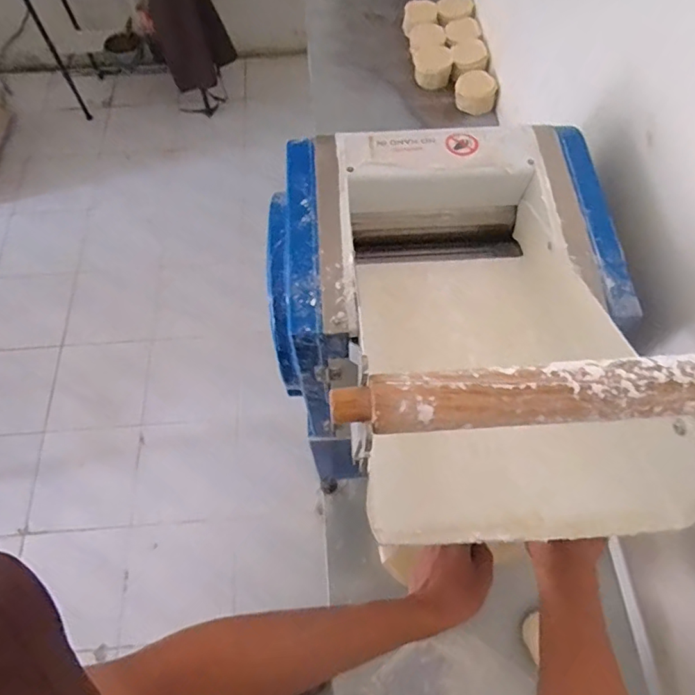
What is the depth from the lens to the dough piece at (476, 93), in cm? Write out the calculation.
Opposite edges: (476, 69), (476, 116)
Physical size across the view: about 9.8 cm
Size in the image = 116 - 69 = 47 px
Focal length: about 500 px
Depth = focal length * physical size / size in the image = 500 * 9.8 / 47 = 104.3 cm
